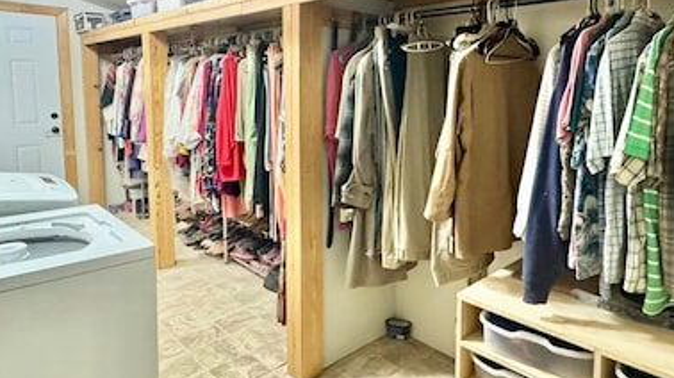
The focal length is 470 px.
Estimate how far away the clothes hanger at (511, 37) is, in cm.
156.3
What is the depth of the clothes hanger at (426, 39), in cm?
180.7
